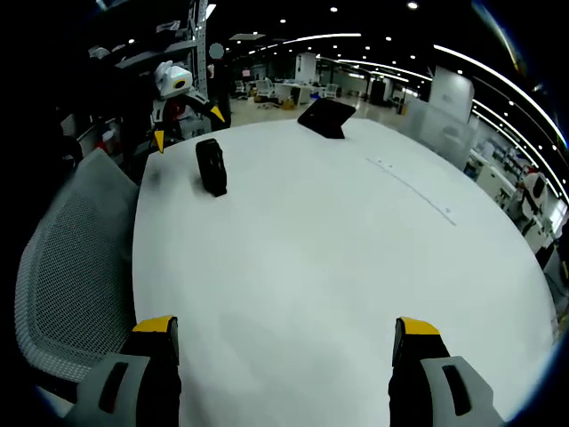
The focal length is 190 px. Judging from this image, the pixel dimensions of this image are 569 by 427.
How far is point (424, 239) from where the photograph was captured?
0.26 meters

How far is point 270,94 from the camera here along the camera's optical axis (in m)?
3.71

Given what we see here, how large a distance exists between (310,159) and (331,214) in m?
0.19

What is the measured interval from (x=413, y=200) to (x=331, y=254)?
0.26 meters

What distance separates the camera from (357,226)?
0.28 meters

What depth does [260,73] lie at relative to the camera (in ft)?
13.79

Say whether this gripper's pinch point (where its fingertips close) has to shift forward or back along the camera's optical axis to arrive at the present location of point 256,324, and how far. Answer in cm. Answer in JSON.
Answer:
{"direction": "forward", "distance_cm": 4.6}

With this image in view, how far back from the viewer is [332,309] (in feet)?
0.61

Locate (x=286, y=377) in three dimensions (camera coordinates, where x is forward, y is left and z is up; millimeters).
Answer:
(134, 0, -142)

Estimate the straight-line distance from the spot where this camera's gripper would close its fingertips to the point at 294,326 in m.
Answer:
0.06

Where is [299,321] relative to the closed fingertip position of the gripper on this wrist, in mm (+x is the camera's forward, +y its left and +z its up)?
(50, -9, -37)

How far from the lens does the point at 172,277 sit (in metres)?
0.20

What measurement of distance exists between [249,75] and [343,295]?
20.231 feet

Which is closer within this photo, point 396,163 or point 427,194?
point 427,194

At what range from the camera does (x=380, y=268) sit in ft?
0.73

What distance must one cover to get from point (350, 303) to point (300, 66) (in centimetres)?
596.4

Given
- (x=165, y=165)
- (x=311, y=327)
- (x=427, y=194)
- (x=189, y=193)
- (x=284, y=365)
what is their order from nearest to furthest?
(x=284, y=365) → (x=311, y=327) → (x=189, y=193) → (x=427, y=194) → (x=165, y=165)

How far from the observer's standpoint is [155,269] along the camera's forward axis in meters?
0.20

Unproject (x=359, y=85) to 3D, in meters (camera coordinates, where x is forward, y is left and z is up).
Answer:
(4.248, -2.215, 4.246)

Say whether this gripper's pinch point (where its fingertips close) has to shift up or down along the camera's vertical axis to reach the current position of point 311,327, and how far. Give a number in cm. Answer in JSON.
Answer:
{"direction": "down", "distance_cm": 4.2}

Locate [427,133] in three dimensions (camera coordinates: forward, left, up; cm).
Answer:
(76.3, -80.8, 52.7)

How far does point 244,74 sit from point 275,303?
615.5 cm

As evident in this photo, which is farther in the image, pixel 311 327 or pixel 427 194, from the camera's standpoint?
pixel 427 194

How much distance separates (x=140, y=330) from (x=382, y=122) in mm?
4255

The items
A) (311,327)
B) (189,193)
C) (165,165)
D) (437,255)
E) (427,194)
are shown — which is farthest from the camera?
(165,165)

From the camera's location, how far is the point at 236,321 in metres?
0.17
